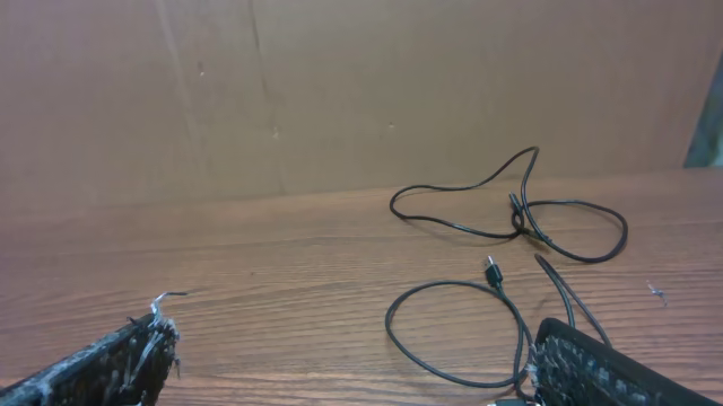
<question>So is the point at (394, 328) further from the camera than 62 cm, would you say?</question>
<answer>no</answer>
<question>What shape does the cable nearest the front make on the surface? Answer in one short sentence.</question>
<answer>It curves into a rounded loop.</answer>
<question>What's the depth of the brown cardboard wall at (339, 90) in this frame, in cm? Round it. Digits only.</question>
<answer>57</answer>
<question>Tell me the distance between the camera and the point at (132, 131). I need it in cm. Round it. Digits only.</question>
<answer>62</answer>
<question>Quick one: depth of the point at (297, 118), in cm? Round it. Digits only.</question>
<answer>60</answer>
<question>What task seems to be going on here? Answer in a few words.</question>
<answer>Possibly handling or tidying cables.</answer>
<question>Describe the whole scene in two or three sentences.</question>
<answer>Black cables lie loosely on the right side of a brown wood-grain surface, with a plain tan panel standing behind it. Two dark gripper fingers with a rough, shiny covering reach in from the lower corners. The left part of the surface is mostly empty.</answer>
